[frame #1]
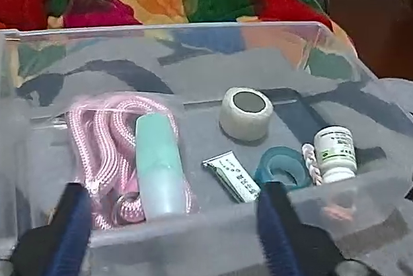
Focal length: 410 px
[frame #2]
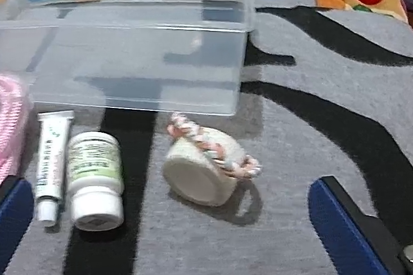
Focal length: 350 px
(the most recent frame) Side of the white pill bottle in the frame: left.
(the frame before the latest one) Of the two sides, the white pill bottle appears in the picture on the right.
